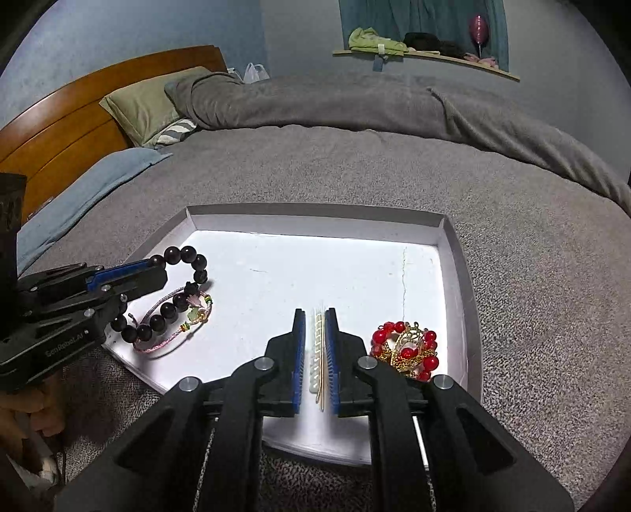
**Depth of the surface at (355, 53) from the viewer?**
1488 millimeters

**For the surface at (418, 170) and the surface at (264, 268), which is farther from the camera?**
the surface at (418, 170)

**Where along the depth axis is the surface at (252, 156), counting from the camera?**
478 millimeters

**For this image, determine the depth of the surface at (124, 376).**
133 millimeters

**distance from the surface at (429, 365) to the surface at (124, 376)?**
221 millimeters

